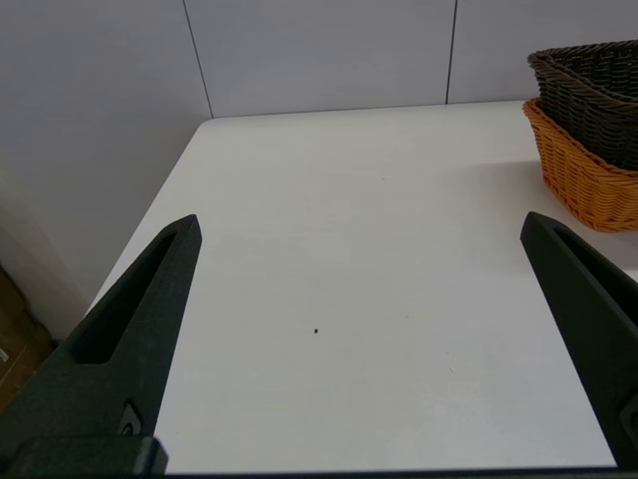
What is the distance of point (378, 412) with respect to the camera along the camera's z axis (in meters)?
0.305

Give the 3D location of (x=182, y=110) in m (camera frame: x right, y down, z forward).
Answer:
(-0.221, -0.210, 0.707)

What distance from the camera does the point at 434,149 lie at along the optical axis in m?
0.588

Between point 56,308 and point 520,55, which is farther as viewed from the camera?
point 56,308

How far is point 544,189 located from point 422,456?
360mm

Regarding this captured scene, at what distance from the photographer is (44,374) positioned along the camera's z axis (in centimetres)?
7.2

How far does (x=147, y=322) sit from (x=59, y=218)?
896mm

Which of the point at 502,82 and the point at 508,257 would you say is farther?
the point at 502,82

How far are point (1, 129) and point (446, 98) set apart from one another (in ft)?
2.421

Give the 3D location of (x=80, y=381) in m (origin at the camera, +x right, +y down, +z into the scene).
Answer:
(-0.039, 0.023, 0.071)

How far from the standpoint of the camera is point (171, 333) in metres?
0.096

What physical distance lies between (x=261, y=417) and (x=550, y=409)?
20.7cm

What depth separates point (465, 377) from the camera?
1.051 ft

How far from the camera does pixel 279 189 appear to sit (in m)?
0.539

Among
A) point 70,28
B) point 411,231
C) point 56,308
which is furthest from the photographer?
point 56,308

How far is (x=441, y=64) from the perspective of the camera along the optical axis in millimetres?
659

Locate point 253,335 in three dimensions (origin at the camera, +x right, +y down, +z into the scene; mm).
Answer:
(-55, 82, 367)

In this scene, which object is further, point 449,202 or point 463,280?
point 449,202

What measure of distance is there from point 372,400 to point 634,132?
311mm

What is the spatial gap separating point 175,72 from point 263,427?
0.565 meters

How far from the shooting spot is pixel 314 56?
655 millimetres

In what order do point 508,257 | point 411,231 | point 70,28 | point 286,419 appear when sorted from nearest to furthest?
point 286,419 → point 508,257 → point 411,231 → point 70,28

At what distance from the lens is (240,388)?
0.329 m
